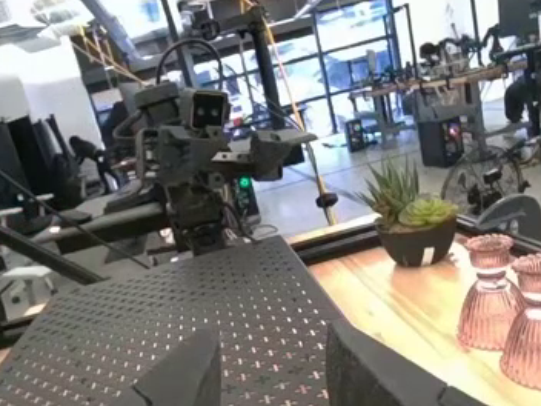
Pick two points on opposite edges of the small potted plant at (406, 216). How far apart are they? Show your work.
Actual size ≈ 14.6 cm
Edges: (368, 182), (446, 252)
Apparent size = √((446 - 368)² + (252 - 182)²) = 105 px
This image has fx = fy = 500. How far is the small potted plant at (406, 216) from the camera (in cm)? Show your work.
Depth = focal length · actual size / apparent size = 500 · 14.6 / 105 = 69.5 cm
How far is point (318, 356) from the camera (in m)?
0.240
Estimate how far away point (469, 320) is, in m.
0.462
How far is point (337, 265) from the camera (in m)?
0.741
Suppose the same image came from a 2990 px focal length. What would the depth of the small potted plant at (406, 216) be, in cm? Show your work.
Depth = focal length · actual size / apparent size = 2990 · 14.6 / 105 = 415.8 cm
